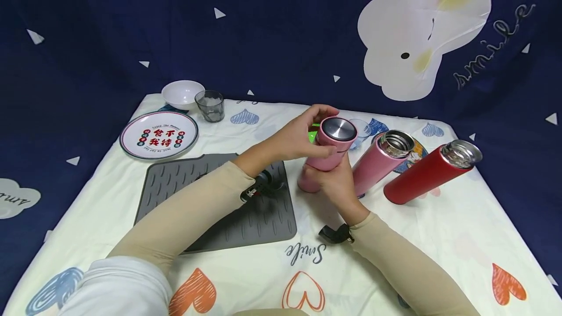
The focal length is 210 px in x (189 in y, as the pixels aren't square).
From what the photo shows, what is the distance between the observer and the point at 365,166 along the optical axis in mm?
423

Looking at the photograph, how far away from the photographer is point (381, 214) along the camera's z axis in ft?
1.59

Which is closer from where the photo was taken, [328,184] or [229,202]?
[229,202]

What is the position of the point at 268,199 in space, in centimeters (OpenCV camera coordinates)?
(-4.0, 10.5, 46.2)

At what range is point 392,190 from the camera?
1.653ft

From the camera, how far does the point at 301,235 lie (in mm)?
431

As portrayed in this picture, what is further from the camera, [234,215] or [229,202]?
[234,215]

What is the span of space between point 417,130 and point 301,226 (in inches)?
21.11

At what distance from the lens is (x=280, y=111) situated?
0.65 meters

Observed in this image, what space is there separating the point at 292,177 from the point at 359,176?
15.8cm

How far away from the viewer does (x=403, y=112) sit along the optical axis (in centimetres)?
70.1

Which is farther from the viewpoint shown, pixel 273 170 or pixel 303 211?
pixel 273 170

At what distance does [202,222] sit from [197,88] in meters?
0.47

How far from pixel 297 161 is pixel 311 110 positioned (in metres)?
0.23

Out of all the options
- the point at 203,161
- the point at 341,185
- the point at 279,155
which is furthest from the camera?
the point at 203,161

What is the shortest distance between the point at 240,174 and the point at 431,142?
65.4 cm

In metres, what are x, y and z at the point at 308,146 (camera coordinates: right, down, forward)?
(0.032, -0.019, 0.306)

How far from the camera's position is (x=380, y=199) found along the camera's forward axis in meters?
0.51

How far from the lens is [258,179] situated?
13.20 inches

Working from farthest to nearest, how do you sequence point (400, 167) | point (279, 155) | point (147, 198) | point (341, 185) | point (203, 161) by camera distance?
point (400, 167) > point (203, 161) > point (147, 198) > point (341, 185) > point (279, 155)

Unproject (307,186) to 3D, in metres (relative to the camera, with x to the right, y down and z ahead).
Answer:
(0.049, 0.075, 0.484)

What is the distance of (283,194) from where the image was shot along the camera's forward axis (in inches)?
18.74

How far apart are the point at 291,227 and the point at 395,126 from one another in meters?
0.51
